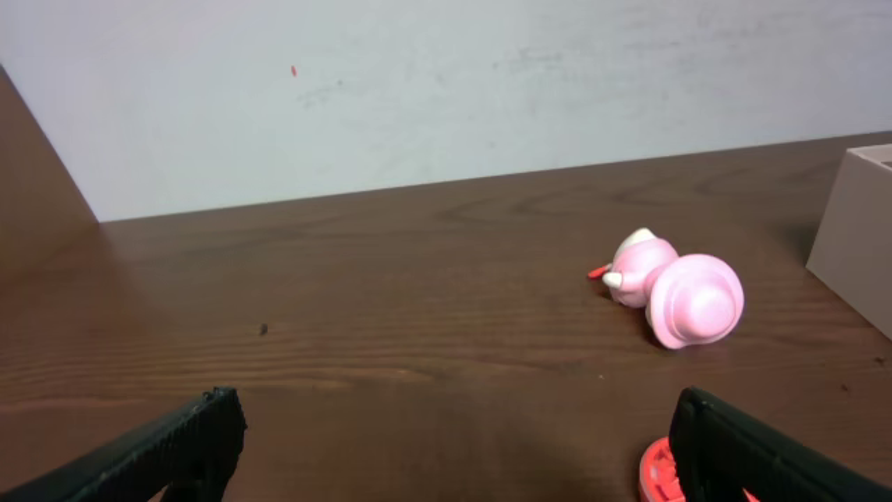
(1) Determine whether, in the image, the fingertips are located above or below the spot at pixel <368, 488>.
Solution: above
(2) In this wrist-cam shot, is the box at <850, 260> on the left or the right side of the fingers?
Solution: right
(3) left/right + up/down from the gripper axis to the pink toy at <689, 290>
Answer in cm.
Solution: right: 15.6 cm / down: 7.9 cm
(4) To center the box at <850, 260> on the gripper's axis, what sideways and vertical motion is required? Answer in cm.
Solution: right: 28.9 cm / down: 7.4 cm
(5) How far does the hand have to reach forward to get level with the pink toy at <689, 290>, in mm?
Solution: 182 mm
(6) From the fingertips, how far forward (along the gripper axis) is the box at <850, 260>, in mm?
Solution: 216 mm
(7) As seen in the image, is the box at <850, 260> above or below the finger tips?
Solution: above
